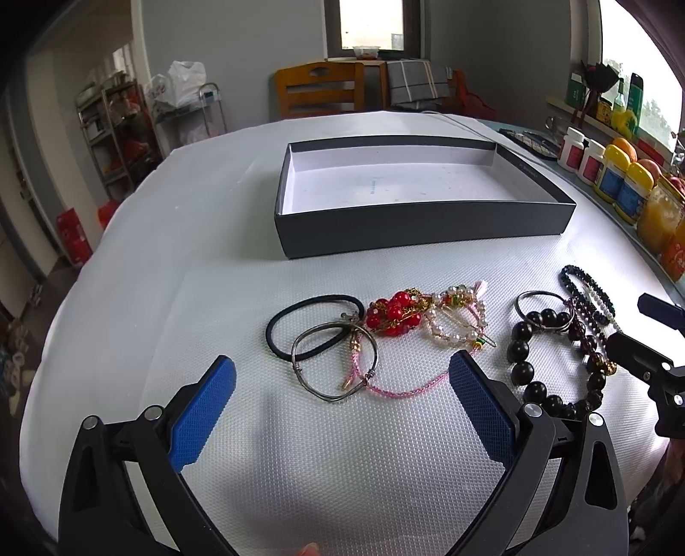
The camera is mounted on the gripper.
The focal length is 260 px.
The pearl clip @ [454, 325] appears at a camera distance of 153 mm.
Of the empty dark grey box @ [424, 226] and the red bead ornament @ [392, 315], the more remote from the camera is the empty dark grey box.
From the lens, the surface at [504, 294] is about 168 mm away.
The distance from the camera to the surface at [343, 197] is 257 mm.
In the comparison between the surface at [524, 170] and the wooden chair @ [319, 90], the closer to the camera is the surface at [524, 170].
